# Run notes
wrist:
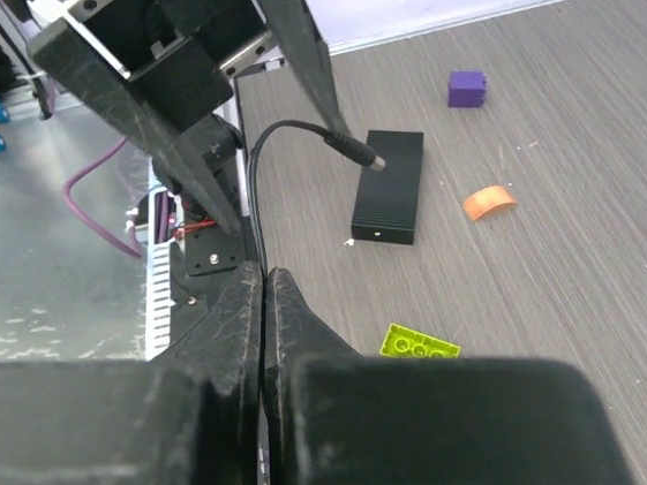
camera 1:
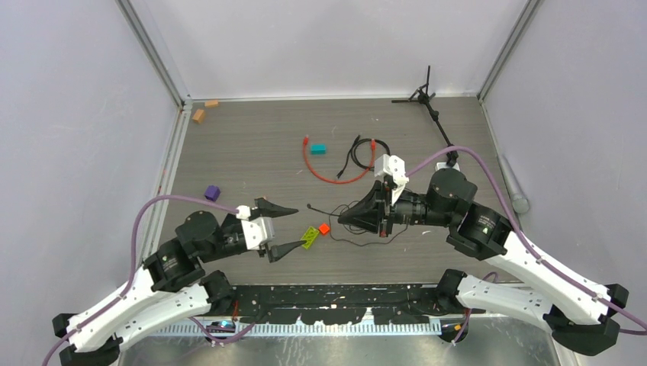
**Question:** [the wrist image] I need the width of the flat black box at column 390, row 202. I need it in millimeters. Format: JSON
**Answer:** {"answer_mm": 66}

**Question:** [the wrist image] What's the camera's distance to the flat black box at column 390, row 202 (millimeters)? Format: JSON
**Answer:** {"answer_mm": 537}

